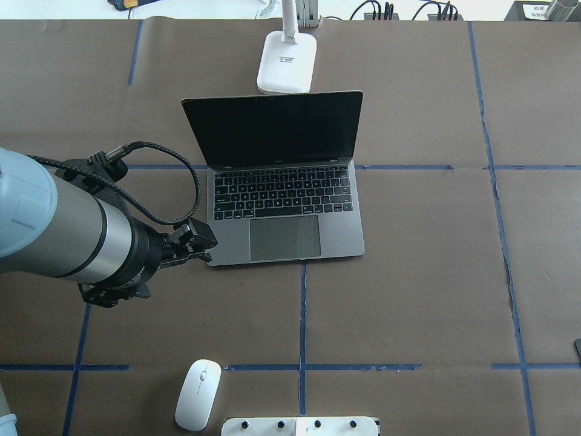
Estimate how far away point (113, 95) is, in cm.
95.2
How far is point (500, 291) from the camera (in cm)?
81.0
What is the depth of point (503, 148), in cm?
92.3
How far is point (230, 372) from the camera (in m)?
0.753
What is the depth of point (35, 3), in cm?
119.1
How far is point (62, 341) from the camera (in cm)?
76.4
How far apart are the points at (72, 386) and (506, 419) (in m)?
0.754
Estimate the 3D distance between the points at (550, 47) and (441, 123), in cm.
36.2
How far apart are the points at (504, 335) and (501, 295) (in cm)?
7.2
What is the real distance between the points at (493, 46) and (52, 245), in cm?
104.0
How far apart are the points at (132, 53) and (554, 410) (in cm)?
114.2
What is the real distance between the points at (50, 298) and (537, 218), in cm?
96.1
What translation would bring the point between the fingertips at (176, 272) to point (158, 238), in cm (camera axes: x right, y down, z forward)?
1.8, -5.0, -11.3
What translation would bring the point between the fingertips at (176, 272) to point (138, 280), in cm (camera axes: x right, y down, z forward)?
0.7, -1.0, -13.6
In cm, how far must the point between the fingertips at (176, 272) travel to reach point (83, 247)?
23.6
